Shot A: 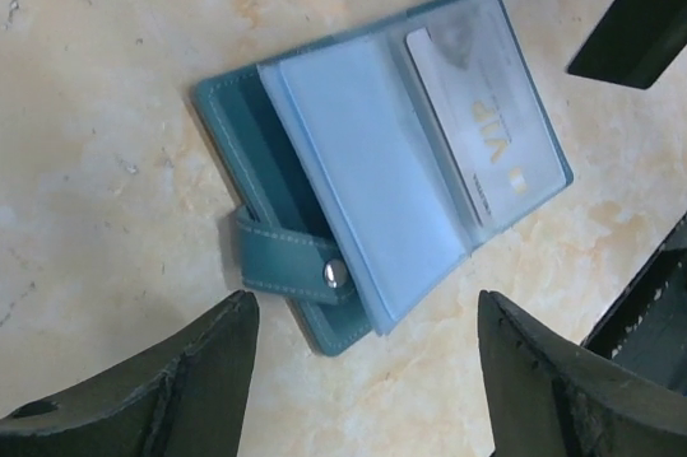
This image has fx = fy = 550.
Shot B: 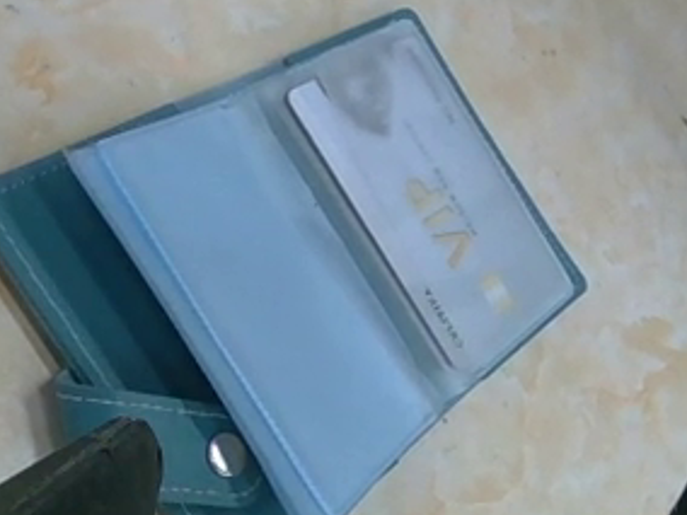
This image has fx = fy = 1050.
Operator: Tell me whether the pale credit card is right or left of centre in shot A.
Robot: right
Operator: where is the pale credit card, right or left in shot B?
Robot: right
